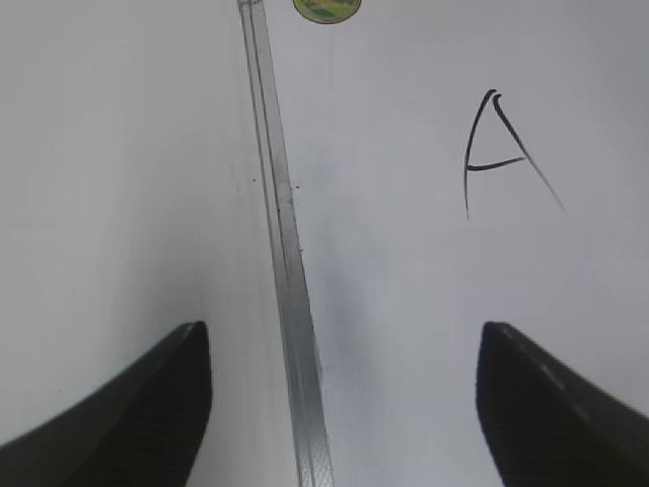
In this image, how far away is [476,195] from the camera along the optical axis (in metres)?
0.336

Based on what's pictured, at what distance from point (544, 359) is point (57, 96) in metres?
0.380

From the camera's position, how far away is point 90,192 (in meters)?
0.339

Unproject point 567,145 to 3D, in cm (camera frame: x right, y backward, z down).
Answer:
(17.0, -35.2, -5.7)

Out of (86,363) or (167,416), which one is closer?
(167,416)

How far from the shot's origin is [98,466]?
0.069 meters

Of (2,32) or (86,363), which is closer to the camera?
(86,363)

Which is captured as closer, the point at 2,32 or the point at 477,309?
the point at 477,309

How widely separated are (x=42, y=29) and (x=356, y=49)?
0.804 feet

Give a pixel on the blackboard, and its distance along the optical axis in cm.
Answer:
(406,294), 31.0 cm

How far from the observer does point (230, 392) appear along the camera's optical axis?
0.957ft

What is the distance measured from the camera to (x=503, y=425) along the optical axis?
4.09 inches

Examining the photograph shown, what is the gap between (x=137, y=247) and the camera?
325 mm

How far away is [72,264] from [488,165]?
0.282 meters

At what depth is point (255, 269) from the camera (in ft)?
1.049

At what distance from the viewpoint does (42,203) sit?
0.335m

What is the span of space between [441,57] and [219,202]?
0.200 metres

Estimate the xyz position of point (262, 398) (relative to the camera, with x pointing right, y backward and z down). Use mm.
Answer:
(-36, -290, 99)
